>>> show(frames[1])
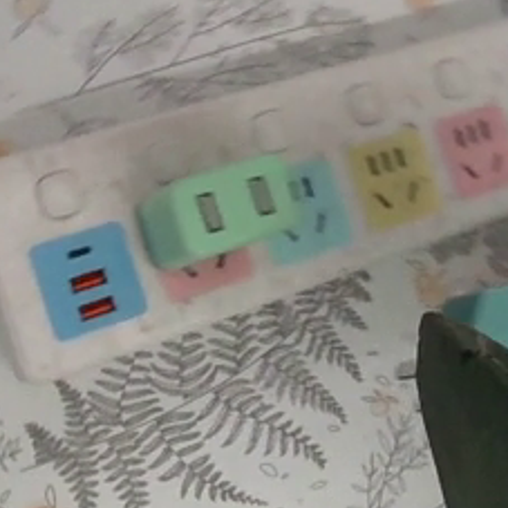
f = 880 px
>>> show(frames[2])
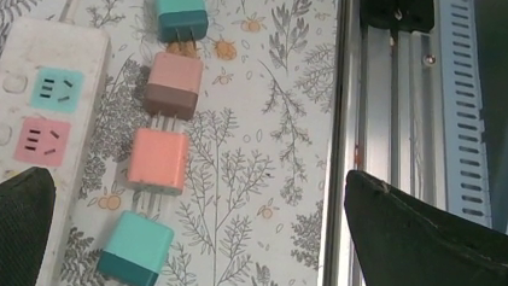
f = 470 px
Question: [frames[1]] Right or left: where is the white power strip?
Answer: right

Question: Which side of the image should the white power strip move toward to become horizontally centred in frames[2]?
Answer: right

